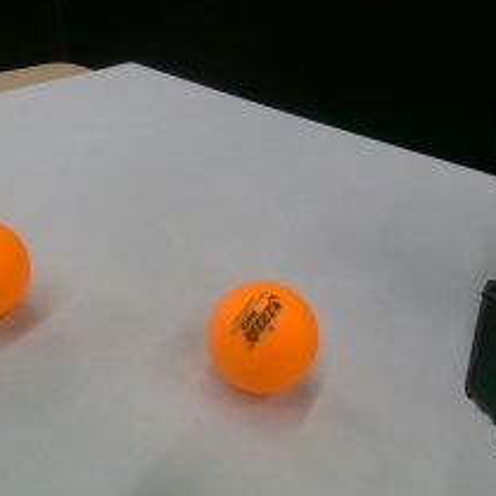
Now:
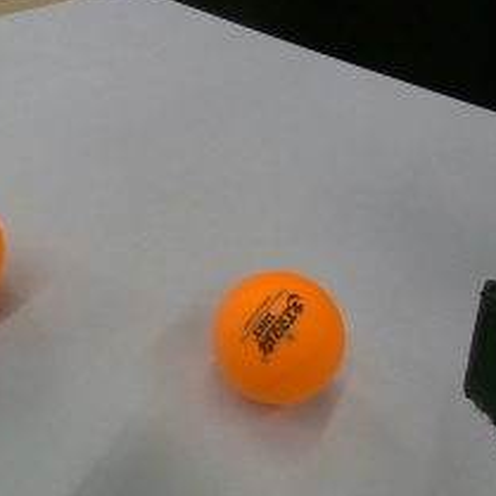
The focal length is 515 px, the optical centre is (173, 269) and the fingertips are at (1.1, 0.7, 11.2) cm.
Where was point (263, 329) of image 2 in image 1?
[249, 323]
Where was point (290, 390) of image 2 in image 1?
[273, 376]
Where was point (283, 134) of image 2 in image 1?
[271, 182]
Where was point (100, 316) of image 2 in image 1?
[111, 328]
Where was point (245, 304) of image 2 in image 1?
[234, 305]
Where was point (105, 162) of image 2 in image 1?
[114, 204]
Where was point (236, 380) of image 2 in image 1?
[227, 372]
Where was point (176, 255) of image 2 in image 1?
[176, 279]
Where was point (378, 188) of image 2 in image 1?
[355, 225]
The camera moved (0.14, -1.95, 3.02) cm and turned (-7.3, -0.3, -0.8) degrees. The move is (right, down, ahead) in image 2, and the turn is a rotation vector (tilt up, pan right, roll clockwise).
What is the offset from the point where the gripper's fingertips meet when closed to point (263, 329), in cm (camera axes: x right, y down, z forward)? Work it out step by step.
Same point in image 1: (249, 323)
Lens distortion: small
With the camera's turn undone = (249, 323) rotated by (7.3, 0.3, 0.8) degrees = (251, 258)
Shift in y = 258 - 329 = -71 px
Pixels from centre = 258 - 269 = -11 px
Depth = (focal length * move down - pixels from centre * move ahead) / shift = (515 * (-1.95) - (-11) * 3.02) / (-71) = (-1004.25 - (-33.22)) / (-71) = -971.03 / (-71) = 13.7 cm
Right of the camera = (x - centre x) * depth / focal length = (263 - 173) * 13.7 / 515 = 2.4 cm
Down from the camera = (y - centre y) * depth / focal length = (329 - 269) * 13.7 / 515 = 1.6 cm
From the fingertips = (right, down, depth) - fingertips = (2.4, 1.6, 13.7) - (1.1, 0.7, 11.2) = (1.3, 0.9, 2.5) cm
Is that point where the fingertips would close? no
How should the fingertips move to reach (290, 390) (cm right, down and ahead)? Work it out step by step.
Same point in image 1: (273, 376)
Lens distortion: small
With the camera's turn undone = (273, 376) rotated by (7.3, 0.3, 0.8) degrees = (273, 310)
Shift in y = 310 - 390 = -80 px
Pixels from centre = 310 - 269 = 41 px
Depth = (focal length * move down - pixels from centre * move ahead) / shift = (515 * (-1.95) - 41 * 3.02) / (-80) = (-1004.25 - 123.82) / (-80) = -1128.07 / (-80) = 14.1 cm
Right of the camera = (x - centre x) * depth / focal length = (290 - 173) * 14.1 / 515 = 3.2 cm
Down from the camera = (y - centre y) * depth / focal length = (390 - 269) * 14.1 / 515 = 3.3 cm
From the fingertips = (right, down, depth) - fingertips = (3.2, 3.3, 14.1) - (1.1, 0.7, 11.2) = (2.1, 2.6, 2.9) cm
Is that point where the fingertips would close? no
